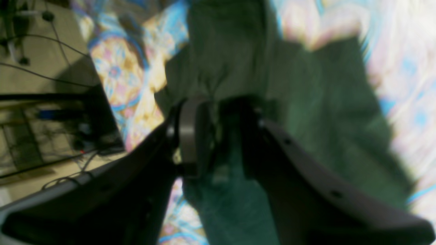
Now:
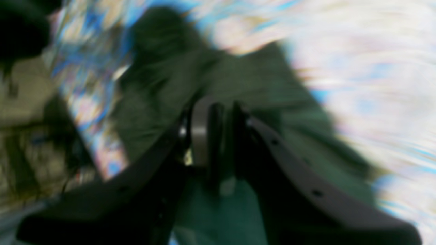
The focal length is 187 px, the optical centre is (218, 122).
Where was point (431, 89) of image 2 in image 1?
out of view
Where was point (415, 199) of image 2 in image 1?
out of view
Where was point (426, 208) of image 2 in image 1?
out of view
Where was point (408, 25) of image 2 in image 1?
out of view
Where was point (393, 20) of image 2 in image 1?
out of view
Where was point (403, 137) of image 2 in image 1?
out of view
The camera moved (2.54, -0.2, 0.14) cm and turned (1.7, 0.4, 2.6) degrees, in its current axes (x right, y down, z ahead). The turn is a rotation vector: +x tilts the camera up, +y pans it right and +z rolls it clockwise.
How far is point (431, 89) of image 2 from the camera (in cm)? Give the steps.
Same point in image 1: out of view, so can't triangulate
Depth by eye: about 13.8 cm
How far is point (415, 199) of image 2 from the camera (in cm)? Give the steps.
Same point in image 1: out of view, so can't triangulate
Depth by eye: about 14.6 cm
